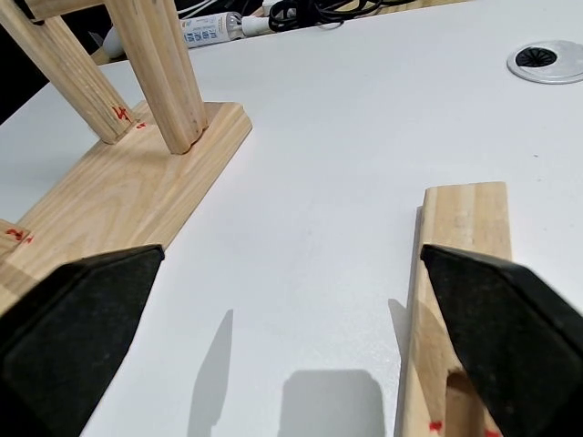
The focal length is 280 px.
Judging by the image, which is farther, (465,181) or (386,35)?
(386,35)

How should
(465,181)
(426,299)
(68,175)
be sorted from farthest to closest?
(68,175) > (465,181) > (426,299)

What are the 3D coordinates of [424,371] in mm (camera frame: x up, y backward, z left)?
(-52, -105, -50)

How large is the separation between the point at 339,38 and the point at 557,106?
0.224 metres

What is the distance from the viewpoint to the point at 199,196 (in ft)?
0.713

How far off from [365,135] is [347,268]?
11.4cm

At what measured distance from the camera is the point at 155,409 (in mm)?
142

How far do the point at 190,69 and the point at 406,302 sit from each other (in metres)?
0.209

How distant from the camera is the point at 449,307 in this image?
3.16 inches

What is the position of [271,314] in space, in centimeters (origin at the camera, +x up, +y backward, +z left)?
(-4.4, -15.4, 1.1)

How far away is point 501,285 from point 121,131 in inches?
12.00

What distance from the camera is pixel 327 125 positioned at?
0.231 metres

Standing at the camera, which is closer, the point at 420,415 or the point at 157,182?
the point at 420,415

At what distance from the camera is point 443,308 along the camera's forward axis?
0.083m

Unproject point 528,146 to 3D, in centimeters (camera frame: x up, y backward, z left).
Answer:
(5.5, -16.9, -14.6)

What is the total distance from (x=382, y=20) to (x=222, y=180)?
0.857 ft

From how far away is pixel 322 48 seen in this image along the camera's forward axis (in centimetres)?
30.7

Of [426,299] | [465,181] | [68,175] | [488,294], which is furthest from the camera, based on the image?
[68,175]

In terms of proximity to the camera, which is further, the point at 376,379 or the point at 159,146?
the point at 159,146

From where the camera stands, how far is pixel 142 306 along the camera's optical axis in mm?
84

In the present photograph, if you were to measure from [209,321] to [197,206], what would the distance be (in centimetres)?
9.8

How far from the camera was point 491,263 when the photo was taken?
0.066 metres

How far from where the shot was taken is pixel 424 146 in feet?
0.627
